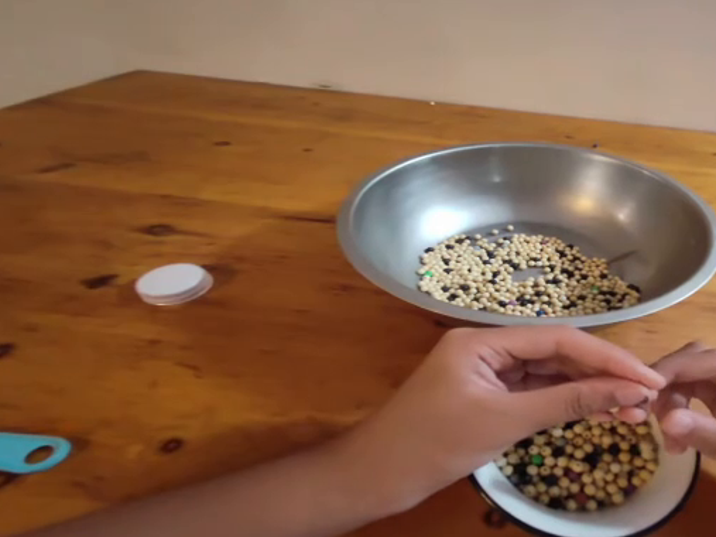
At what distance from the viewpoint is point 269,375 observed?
30.1 cm

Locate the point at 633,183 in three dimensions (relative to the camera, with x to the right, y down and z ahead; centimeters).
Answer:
(19.2, -8.3, 27.6)

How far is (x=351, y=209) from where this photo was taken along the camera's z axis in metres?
0.304

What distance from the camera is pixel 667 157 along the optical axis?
452 millimetres

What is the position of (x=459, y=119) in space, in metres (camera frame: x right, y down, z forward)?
(0.128, -0.268, 0.583)

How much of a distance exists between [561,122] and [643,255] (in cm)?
36.2

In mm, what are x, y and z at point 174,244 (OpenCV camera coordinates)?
(-131, -27, 427)

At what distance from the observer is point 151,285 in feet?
1.225

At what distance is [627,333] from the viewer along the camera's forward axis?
10.55 inches

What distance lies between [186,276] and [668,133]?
58.4cm

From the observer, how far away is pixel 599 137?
19.86 inches

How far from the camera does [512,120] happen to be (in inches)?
22.34

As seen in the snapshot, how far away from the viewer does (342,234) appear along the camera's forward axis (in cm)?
28.6

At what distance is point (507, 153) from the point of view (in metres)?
0.313
